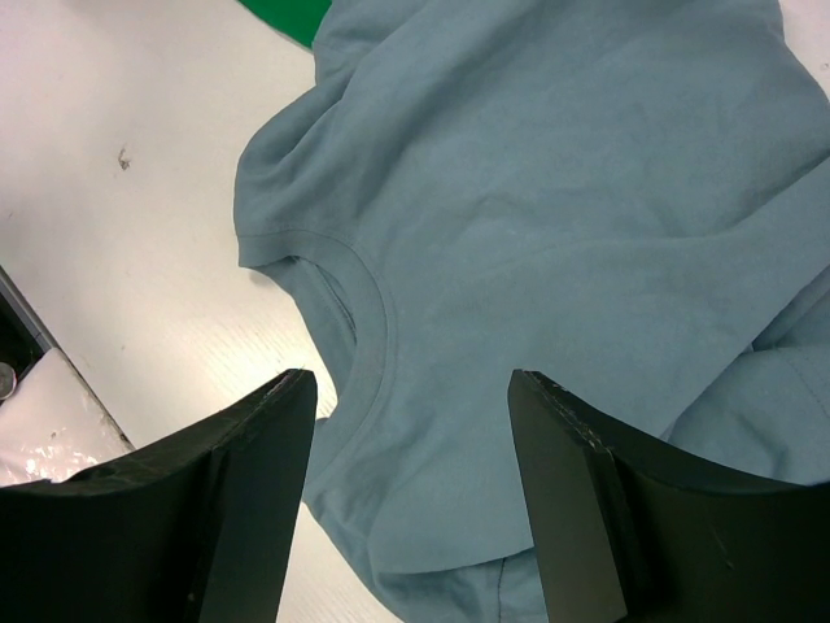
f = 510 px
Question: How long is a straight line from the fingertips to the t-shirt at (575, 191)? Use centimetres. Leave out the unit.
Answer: 17.2

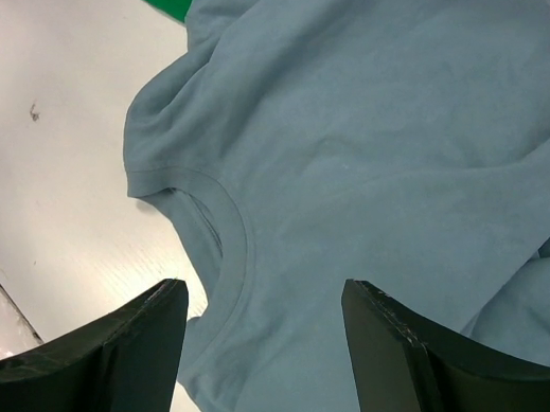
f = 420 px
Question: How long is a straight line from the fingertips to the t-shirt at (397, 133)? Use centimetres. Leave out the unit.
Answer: 17.8

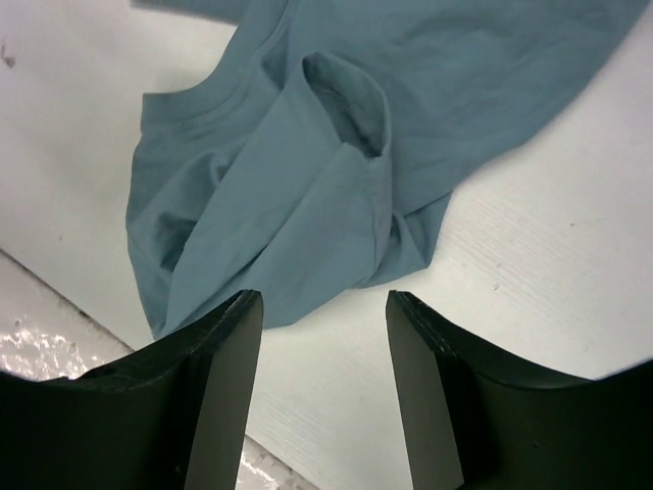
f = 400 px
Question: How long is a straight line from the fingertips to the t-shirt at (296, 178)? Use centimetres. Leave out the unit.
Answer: 11.2

